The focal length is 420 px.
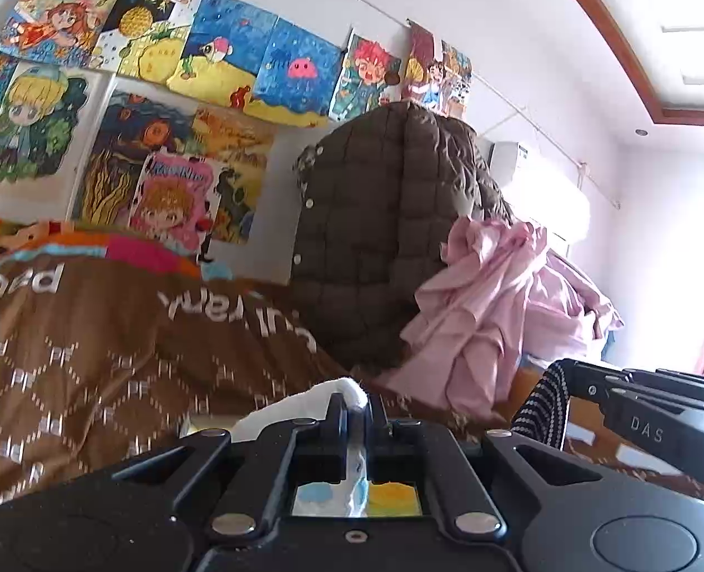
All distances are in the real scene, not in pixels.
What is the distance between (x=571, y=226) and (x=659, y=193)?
101.9 centimetres

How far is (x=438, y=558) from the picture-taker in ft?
0.166

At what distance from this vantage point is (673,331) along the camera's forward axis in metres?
2.158

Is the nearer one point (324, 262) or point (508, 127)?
point (324, 262)

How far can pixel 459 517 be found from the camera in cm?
5.8

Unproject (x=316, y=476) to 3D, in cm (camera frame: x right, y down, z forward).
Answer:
(-0.9, 4.6, 9.3)

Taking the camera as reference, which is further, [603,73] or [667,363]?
[667,363]

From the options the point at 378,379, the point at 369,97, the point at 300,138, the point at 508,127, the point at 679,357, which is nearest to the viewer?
the point at 378,379

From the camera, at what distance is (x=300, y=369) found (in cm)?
69.2

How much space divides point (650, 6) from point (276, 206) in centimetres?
203.5

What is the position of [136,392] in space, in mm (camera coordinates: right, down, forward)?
(-298, 144, 504)

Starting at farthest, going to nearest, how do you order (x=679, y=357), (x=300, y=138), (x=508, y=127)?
(x=679, y=357) → (x=508, y=127) → (x=300, y=138)

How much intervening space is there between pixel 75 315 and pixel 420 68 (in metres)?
1.427

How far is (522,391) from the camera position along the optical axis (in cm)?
64.1

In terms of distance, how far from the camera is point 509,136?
1.813 meters

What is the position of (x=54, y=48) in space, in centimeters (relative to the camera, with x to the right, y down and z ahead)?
(-81.0, -66.1, 77.1)

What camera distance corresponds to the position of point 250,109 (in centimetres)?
113.2

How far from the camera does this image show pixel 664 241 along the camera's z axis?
230.8 cm

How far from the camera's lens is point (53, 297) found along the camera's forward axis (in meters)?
0.527

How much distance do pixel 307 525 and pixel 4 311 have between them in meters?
0.631

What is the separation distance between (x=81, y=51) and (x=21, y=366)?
913mm

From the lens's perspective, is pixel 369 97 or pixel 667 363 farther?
pixel 667 363

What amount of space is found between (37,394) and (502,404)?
70.2cm
